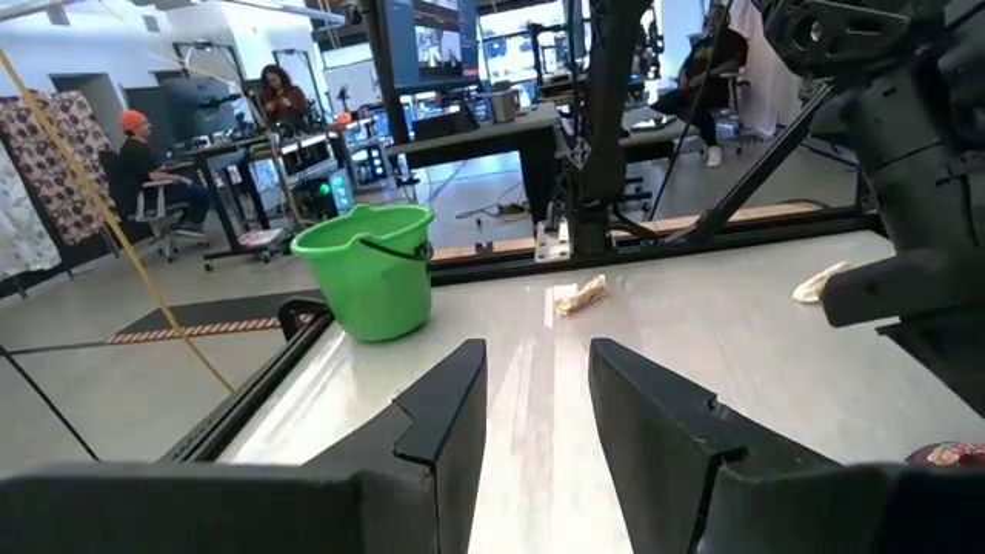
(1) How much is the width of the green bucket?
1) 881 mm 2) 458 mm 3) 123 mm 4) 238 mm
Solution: 3)
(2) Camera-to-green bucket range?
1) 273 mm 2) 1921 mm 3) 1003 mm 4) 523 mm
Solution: 4)
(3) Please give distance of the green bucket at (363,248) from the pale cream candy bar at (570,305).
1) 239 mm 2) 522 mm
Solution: 1)
